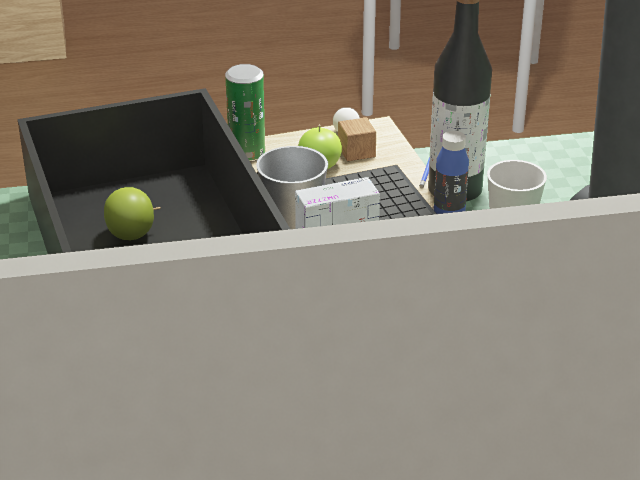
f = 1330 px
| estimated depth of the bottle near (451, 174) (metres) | 1.75 |
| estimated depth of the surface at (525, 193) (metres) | 1.69 |
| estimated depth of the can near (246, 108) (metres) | 1.86 |
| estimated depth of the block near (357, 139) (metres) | 1.90 |
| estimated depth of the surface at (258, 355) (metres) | 0.87 |
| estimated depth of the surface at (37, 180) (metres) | 1.66 |
